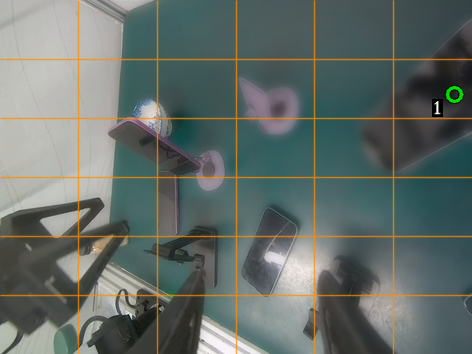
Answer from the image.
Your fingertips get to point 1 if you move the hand 18 cm right, 5 cm up and 14 cm forward.
